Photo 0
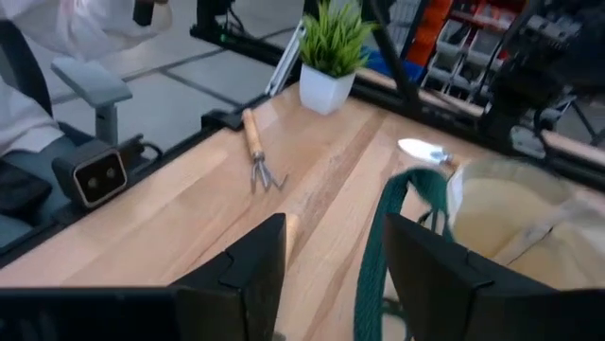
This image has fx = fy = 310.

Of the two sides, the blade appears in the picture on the right.
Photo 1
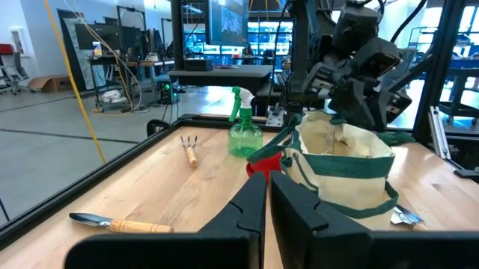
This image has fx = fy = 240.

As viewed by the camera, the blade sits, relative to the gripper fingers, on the left.
